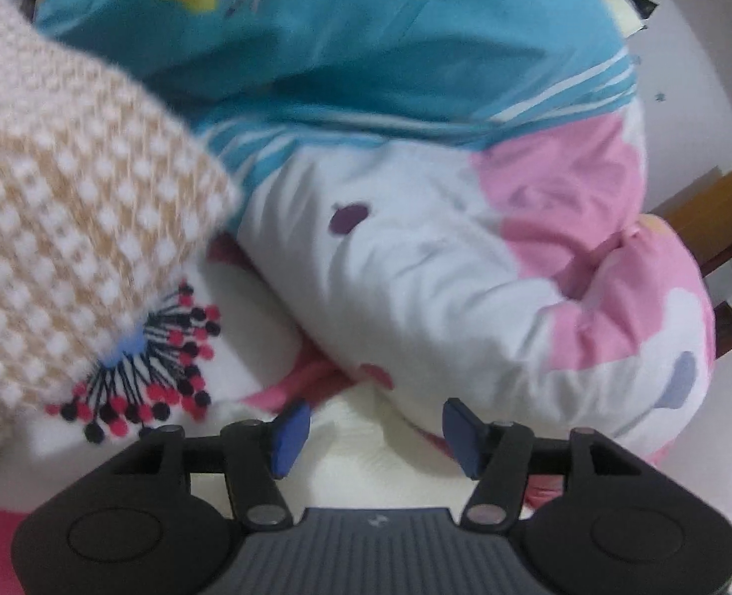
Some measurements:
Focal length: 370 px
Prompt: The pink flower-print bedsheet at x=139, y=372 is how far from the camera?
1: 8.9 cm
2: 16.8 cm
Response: 2

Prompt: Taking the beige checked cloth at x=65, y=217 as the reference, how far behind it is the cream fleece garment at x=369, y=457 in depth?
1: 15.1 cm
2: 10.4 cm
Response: 1

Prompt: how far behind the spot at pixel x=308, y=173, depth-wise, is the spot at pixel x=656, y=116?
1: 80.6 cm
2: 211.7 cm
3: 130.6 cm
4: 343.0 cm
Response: 3

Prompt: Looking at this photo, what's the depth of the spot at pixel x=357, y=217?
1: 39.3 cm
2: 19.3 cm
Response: 2

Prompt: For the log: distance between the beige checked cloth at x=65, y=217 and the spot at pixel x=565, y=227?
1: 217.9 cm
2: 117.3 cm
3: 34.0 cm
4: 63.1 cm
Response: 3

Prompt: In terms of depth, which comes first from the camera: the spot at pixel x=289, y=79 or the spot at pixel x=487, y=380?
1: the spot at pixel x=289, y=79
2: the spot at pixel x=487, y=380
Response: 2

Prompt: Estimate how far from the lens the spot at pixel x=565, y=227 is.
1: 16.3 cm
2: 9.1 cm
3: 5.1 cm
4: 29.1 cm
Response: 4

